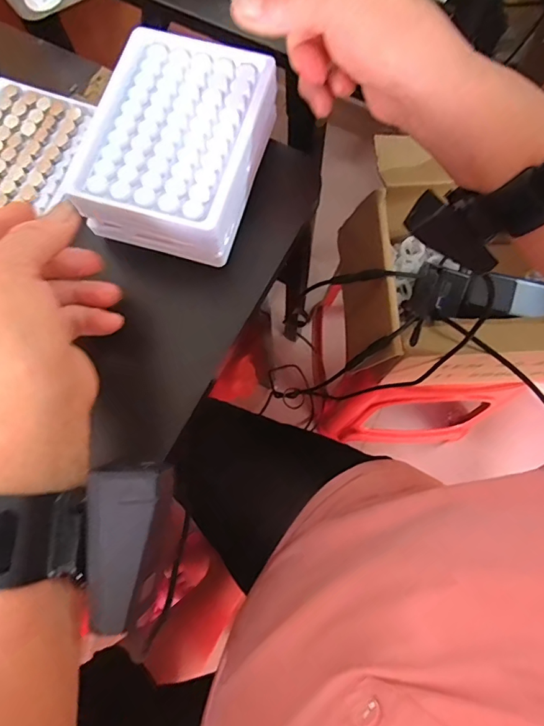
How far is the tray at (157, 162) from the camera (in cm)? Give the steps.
Edges: (208, 42), (136, 246)
Physical span ≈ 14.4 cm
Apparent span = √((208 − 136)² + (246 − 42)²) = 216 px
Focal length ≈ 450 px
Depth = focal length × physical span / apparent span = 450 × 14.4 / 216 = 30.0 cm
